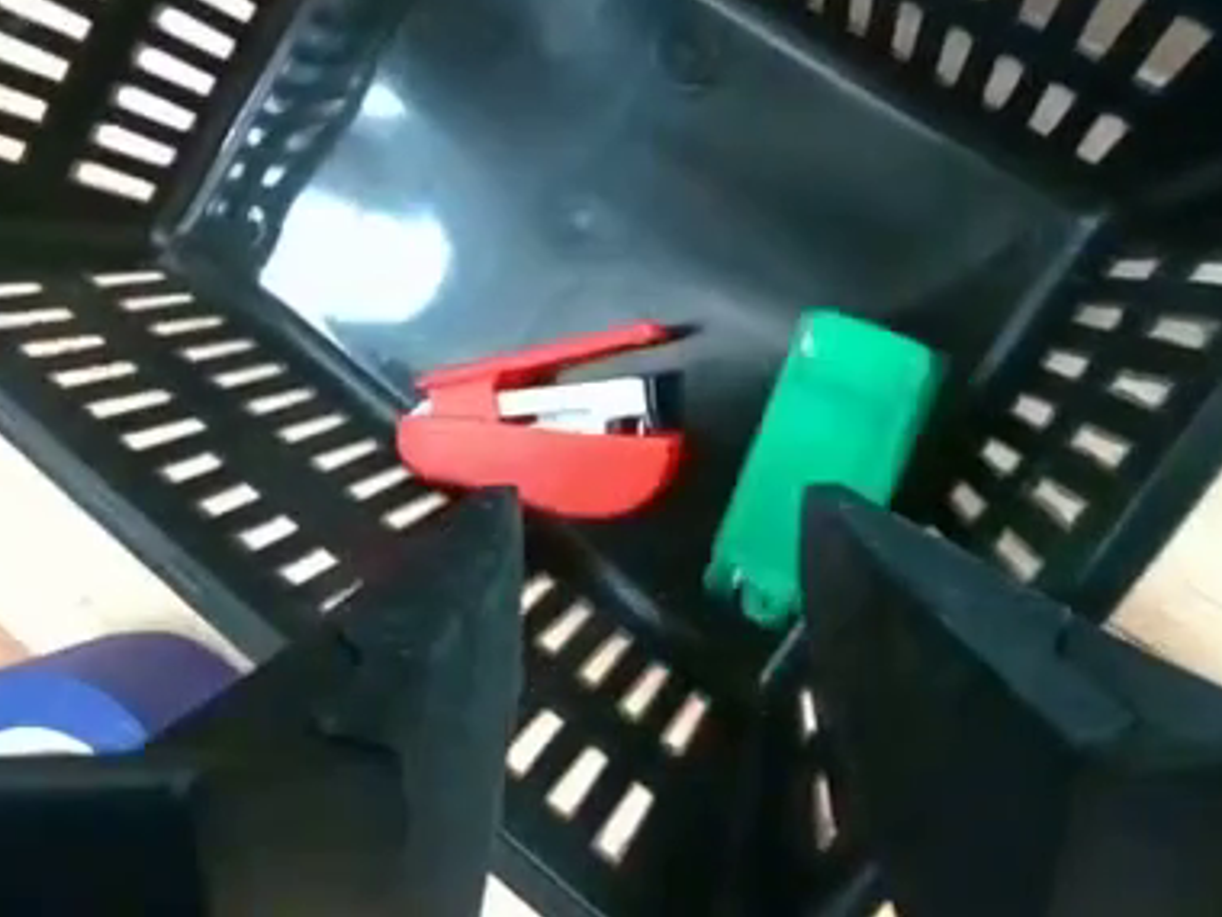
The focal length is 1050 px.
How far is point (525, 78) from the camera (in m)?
0.159
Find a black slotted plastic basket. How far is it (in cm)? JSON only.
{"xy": [403, 69], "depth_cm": 16.5}
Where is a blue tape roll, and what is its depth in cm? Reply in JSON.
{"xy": [88, 699], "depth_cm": 16.0}
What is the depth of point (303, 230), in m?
0.171
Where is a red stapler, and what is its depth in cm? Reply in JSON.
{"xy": [574, 442], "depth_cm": 13.9}
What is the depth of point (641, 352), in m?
0.149
